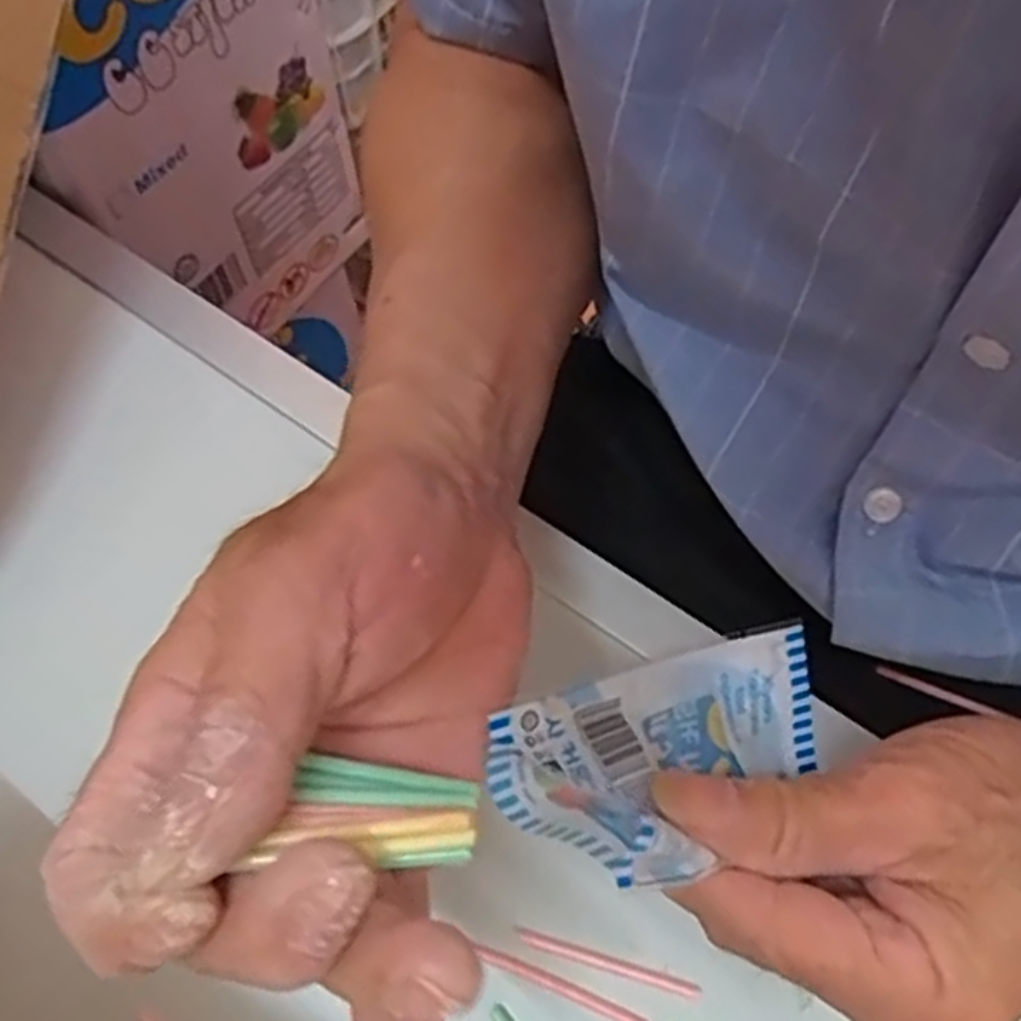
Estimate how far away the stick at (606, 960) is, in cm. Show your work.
Endpoints: (516, 933), (701, 994)
Actual span: about 6.3 cm
Apparent span = sqrt((701 - 516)^2 + (994 - 933)^2) = 195 px
Focal length: about 990 px
Depth = focal length * actual span / apparent span = 990 * 6.3 / 195 = 32.0 cm
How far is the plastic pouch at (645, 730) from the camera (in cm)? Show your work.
Endpoints: (489, 797), (812, 701)
Actual span: about 8.7 cm
Apparent span = sqrt((812 - 489)^2 + (797 - 701)^2) = 337 px
Depth = focal length * actual span / apparent span = 990 * 8.7 / 337 = 25.6 cm
